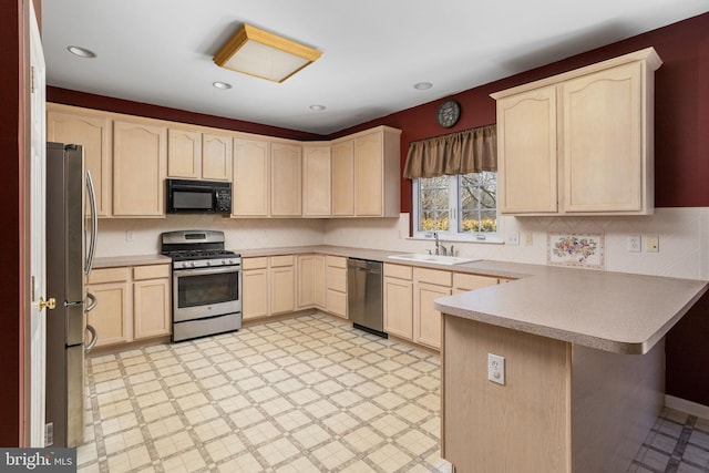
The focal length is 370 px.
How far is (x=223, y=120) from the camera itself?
4.66m

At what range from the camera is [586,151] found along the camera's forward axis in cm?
253

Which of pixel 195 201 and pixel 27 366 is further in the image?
pixel 195 201

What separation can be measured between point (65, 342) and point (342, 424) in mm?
1658

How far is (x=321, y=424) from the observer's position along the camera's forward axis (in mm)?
2297

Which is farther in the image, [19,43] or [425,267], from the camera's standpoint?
[425,267]

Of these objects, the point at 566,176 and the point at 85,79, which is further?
the point at 85,79

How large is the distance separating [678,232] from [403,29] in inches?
90.1

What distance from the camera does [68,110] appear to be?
11.2 feet

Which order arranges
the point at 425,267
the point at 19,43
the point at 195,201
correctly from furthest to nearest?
the point at 195,201 > the point at 425,267 > the point at 19,43

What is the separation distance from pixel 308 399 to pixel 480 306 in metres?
1.61

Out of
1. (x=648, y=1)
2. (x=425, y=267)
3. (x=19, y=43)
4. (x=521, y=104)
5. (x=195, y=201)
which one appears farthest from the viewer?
(x=195, y=201)

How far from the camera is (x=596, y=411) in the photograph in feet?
4.94

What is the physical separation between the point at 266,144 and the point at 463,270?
9.88ft

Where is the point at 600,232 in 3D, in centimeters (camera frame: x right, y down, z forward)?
(185, -3, 275)

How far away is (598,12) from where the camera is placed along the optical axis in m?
2.32

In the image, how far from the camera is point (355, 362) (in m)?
3.29

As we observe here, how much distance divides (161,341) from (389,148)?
328cm

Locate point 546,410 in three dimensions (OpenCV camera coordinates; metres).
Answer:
(0.72, 0.65, 1.37)

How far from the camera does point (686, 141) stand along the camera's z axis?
2396 mm

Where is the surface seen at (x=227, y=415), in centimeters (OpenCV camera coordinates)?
(-83, 118, 240)

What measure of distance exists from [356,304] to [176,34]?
3030 mm

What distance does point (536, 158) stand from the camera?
281 centimetres
